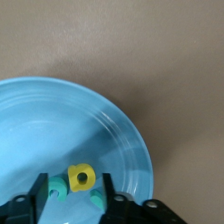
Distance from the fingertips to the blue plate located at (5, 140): 74 millimetres.
